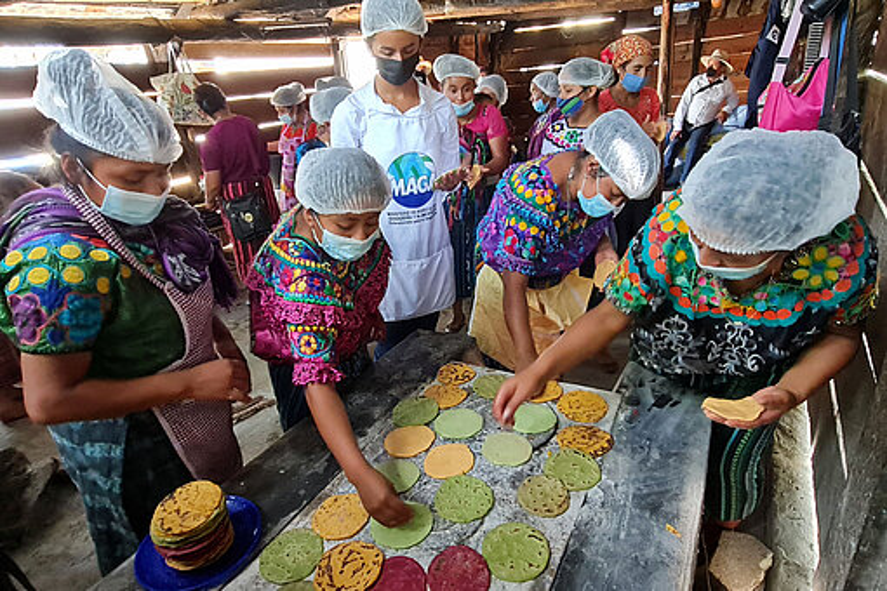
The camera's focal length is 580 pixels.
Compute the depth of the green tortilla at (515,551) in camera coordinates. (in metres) 1.20 meters
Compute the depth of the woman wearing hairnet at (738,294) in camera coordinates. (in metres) 1.37 meters
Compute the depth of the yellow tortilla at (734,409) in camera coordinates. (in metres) 1.30 meters
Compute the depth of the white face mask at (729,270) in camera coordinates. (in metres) 1.24 meters
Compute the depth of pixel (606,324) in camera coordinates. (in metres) 1.48 meters
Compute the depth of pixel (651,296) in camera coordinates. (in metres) 1.41 meters
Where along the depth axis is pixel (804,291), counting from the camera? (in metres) 1.31 meters
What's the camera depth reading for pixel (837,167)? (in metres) 1.15 meters
